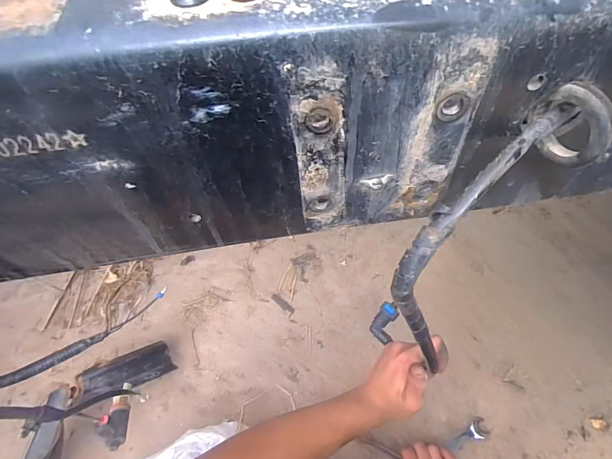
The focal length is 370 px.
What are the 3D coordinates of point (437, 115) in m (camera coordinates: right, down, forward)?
(0.074, -0.064, 0.205)

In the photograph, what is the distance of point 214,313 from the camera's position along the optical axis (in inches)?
33.56

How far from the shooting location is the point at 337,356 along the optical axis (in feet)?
2.536

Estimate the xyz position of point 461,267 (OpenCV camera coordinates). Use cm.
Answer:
(35.7, 8.6, 82.9)

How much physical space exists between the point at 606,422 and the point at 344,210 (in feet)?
2.450

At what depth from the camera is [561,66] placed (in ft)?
0.611

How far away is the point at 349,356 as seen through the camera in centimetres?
77.1

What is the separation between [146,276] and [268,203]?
2.552 feet

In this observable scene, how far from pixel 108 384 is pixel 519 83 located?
745mm

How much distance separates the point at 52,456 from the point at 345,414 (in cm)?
51.7

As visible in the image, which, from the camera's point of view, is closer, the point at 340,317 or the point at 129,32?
the point at 129,32

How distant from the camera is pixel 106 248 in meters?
0.277

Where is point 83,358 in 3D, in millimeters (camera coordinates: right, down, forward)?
(-460, 267, 807)

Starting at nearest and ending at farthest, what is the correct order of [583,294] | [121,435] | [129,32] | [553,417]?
1. [129,32]
2. [121,435]
3. [553,417]
4. [583,294]

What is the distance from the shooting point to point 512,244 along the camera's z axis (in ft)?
2.870

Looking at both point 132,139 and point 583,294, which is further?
point 583,294

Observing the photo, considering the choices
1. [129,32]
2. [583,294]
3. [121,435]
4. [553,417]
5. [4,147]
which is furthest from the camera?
[583,294]

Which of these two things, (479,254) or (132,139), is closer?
(132,139)

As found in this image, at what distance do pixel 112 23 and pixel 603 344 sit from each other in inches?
38.43

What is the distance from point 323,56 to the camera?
6.78 inches

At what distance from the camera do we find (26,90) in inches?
6.77

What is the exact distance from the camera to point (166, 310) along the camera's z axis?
86.1 centimetres
